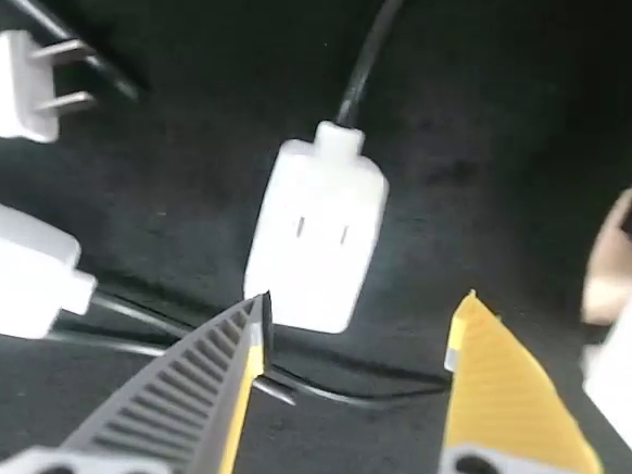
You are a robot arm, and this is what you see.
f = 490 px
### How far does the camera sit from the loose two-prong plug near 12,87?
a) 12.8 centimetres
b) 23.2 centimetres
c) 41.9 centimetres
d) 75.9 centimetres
a)

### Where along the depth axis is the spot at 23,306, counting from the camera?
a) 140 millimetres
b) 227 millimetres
a)

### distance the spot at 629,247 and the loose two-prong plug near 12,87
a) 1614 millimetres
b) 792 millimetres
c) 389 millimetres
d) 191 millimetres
d)

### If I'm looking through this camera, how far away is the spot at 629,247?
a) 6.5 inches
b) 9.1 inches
a)

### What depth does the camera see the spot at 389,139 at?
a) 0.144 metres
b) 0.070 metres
a)

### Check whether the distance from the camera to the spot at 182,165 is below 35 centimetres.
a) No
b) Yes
b)

